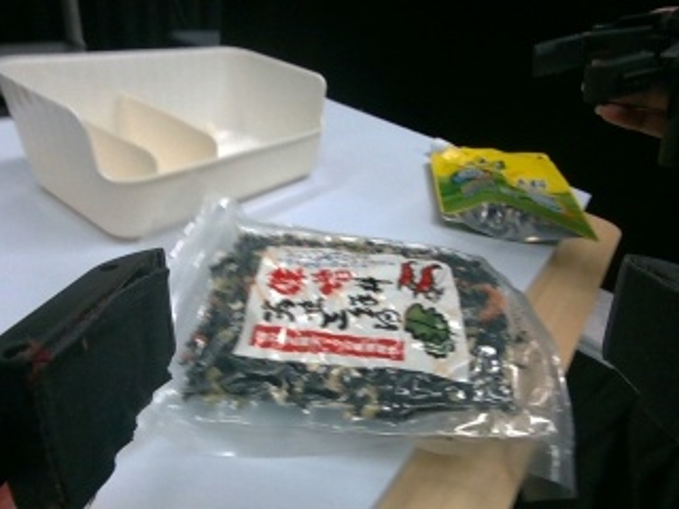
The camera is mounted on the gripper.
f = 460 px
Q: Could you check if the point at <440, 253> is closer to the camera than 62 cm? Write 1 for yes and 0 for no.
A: 1
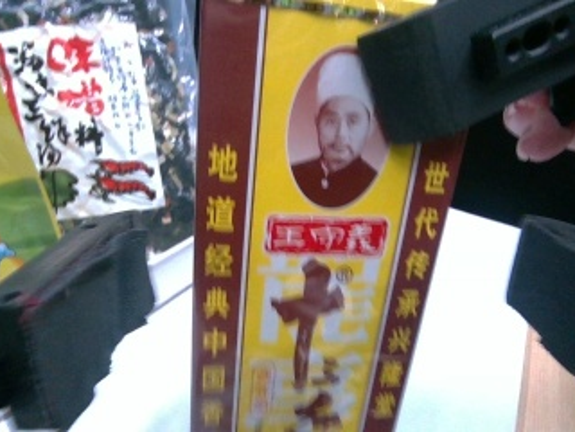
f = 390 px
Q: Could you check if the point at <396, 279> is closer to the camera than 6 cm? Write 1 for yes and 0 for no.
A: 0
